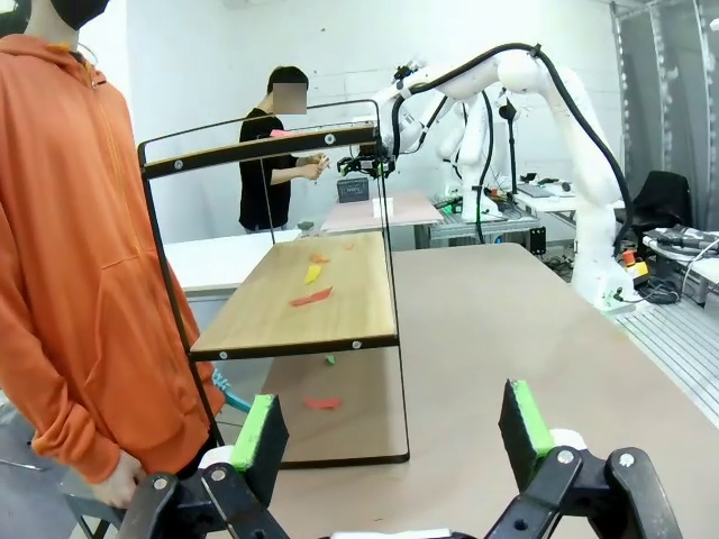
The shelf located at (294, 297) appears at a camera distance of 18.5 in.
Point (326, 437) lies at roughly 18.4 in from the camera.
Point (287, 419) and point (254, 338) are 7.1 in apart.
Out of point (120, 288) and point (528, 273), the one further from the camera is point (528, 273).
